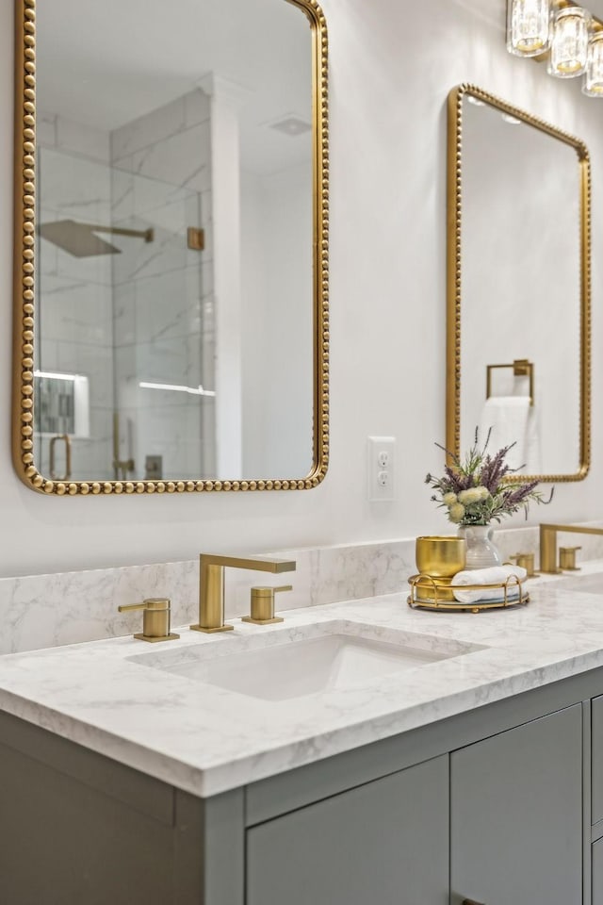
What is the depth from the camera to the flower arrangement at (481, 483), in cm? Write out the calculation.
Opposite edges: (476, 427), (539, 504)
Physical size across the view ≈ 18.4 cm
Size in pixels = √((539 − 476)² + (504 − 427)²) = 99 px
Focal length ≈ 860 px
Depth = focal length × physical size / size in pixels = 860 × 18.4 / 99 = 159.8 cm
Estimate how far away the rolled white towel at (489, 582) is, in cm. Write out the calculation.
Opposite edges: (452, 587), (527, 578)
Physical size across the view ≈ 12.9 cm
Size in pixels = √((527 − 452)² + (587 − 578)²) = 76 px
Depth = focal length × physical size / size in pixels = 860 × 12.9 / 76 = 146.0 cm
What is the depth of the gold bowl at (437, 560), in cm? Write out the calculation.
Opposite edges: (415, 557), (465, 557)
Physical size across the view ≈ 8.9 cm
Size in pixels = 465 − 415 = 50 px
Depth = focal length × physical size / size in pixels = 860 × 8.9 / 50 = 153.1 cm
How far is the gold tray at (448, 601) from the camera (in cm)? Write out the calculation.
Opposite edges: (409, 593), (529, 598)
Physical size across the view ≈ 20.5 cm
Size in pixels = √((529 − 409)² + (598 − 593)²) = 120 px
Depth = focal length × physical size / size in pixels = 860 × 20.5 / 120 = 146.9 cm
